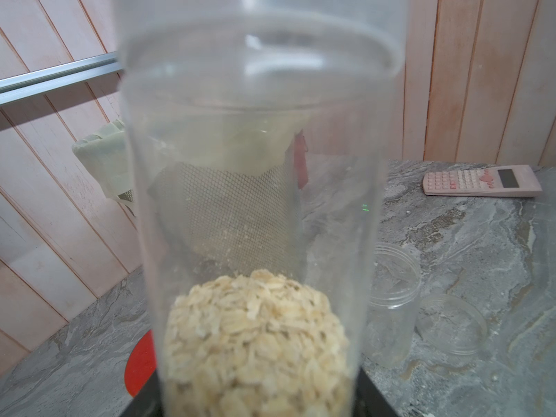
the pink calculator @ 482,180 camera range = 45.7 cm
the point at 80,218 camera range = 46.3 cm
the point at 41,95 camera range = 39.9 cm
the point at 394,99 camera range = 61.8 cm
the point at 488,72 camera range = 50.5 cm
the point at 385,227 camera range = 44.3 cm
